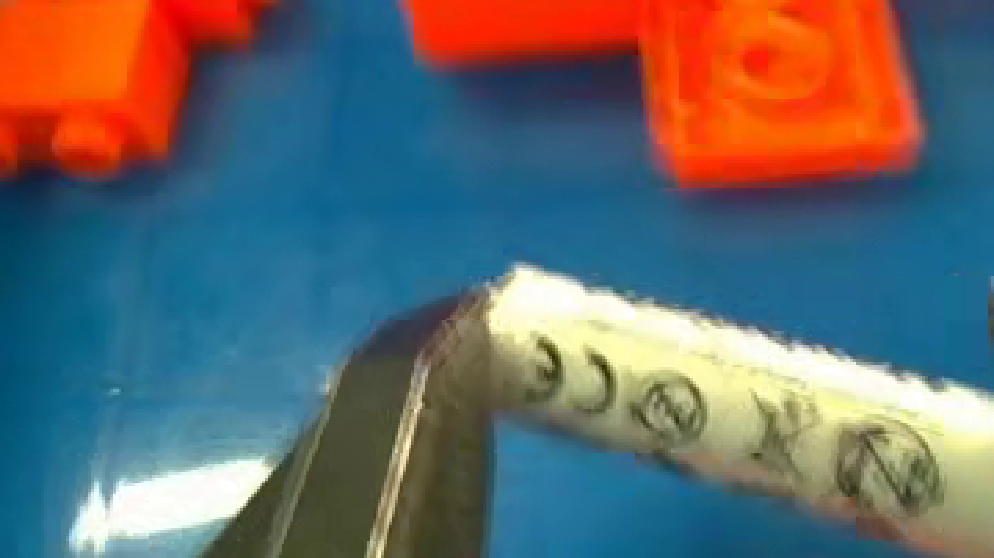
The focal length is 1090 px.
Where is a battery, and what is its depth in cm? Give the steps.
Position in the image: (937, 465)
Edge pixels: (740, 488), (787, 344)
Apparent size = √((787 − 740)² + (488 − 344)²) = 151 px
Actual size ≈ 1.3 cm
Depth = focal length × actual size ÷ apparent size = 1090 × 1.3 ÷ 151 = 9.4 cm
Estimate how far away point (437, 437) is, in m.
0.081
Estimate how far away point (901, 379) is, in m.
0.092
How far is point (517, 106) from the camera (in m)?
0.167
